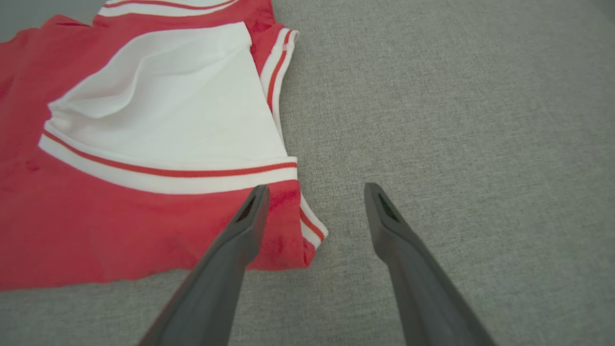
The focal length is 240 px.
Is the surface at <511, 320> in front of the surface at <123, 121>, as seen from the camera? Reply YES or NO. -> YES.
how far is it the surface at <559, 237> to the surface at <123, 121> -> 26.5 cm.
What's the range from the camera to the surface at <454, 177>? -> 13.8 cm.
